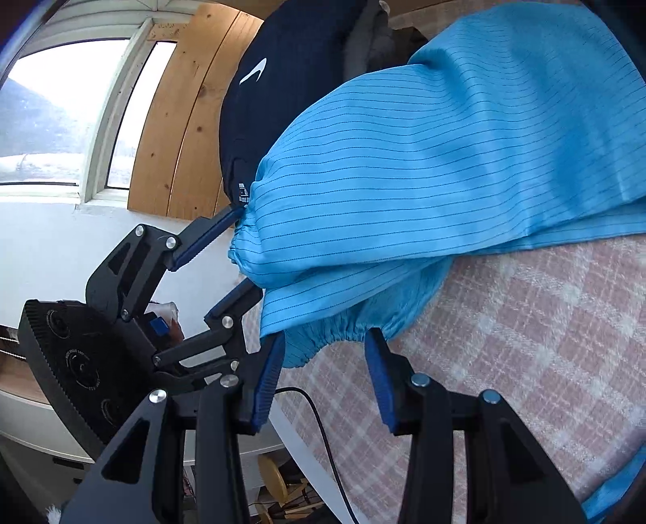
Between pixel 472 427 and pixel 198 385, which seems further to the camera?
pixel 198 385

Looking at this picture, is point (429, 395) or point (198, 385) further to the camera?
point (198, 385)

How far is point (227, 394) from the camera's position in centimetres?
6.7

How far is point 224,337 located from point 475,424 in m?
0.14

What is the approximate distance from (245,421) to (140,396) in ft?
0.45

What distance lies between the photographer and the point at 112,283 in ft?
0.40

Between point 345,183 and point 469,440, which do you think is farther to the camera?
point 345,183

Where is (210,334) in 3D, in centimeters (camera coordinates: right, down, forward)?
(-7.1, 4.2, 13.9)

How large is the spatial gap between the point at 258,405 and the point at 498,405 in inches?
3.10

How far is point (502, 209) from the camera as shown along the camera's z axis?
0.11 metres

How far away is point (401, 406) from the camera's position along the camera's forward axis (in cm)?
6.6

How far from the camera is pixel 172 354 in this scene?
5.08 inches

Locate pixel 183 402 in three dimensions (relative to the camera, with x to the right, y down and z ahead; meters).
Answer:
(-0.048, 0.046, 0.066)

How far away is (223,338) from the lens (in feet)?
0.46

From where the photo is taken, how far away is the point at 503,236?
0.11m

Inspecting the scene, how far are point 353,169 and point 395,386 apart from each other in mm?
93

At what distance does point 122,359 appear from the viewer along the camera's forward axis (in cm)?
12.3

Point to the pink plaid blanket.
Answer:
(525, 343)
